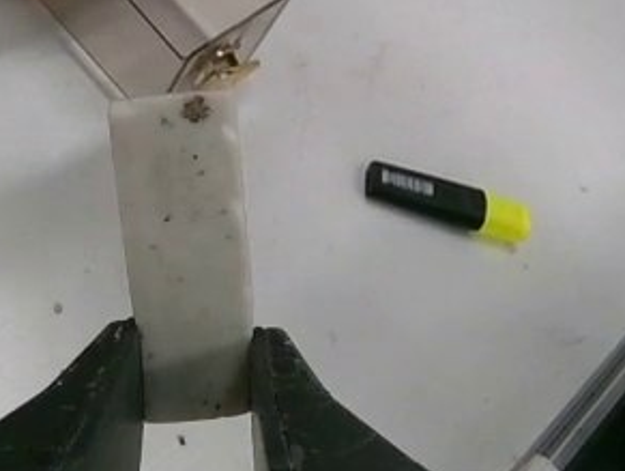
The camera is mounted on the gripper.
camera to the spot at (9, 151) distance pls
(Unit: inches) 16.0 in
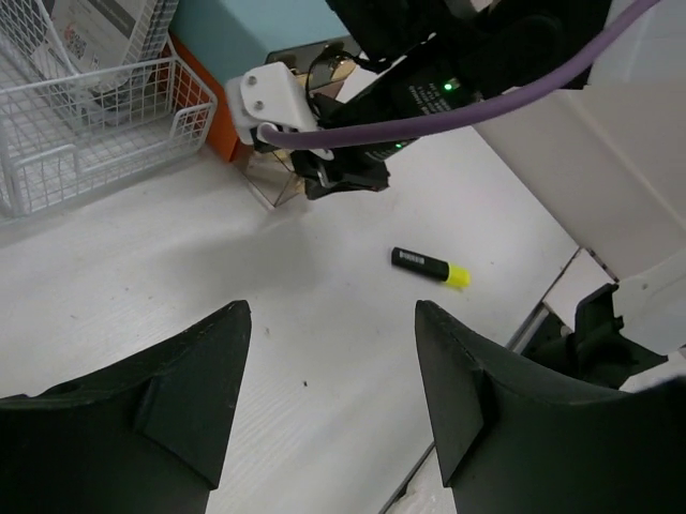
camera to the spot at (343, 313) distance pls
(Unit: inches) 17.2 in
